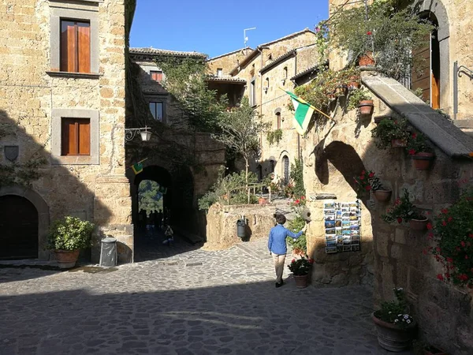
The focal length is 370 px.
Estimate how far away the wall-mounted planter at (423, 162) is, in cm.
433.2
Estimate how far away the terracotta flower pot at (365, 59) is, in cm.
612.1
